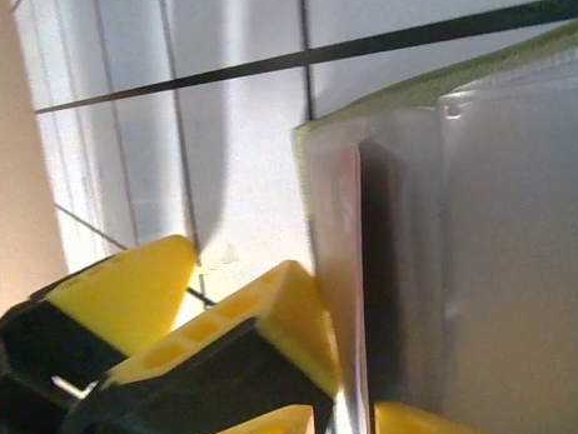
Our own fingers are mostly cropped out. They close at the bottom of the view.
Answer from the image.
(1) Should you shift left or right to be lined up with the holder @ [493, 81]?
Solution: Going by the photo, right.
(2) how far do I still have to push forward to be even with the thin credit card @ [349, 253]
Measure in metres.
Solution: 0.042 metres or so.
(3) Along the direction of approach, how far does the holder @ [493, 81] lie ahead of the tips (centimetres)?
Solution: Roughly 2.8 centimetres.
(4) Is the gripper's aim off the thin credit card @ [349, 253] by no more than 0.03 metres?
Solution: yes
